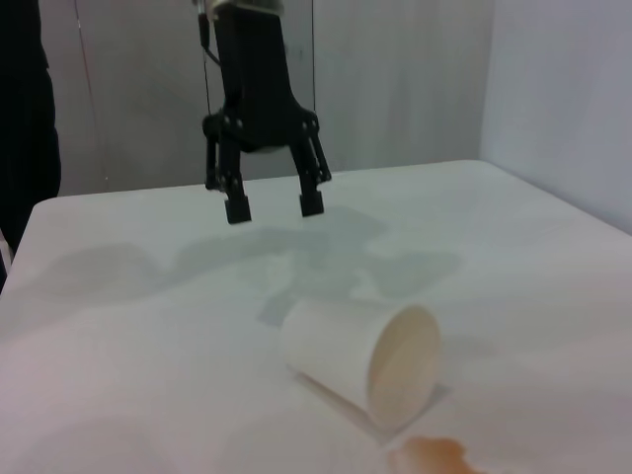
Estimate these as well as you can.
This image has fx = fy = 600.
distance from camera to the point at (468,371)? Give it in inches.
Roughly 16.2 inches
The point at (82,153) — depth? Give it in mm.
Roughly 1642 millimeters
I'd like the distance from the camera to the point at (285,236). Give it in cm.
Roughly 61.6 centimeters
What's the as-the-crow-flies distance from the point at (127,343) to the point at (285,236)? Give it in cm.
Roughly 22.1 centimeters
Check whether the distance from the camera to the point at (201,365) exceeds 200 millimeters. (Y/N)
Y
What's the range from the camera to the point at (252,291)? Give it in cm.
Roughly 51.0 centimeters
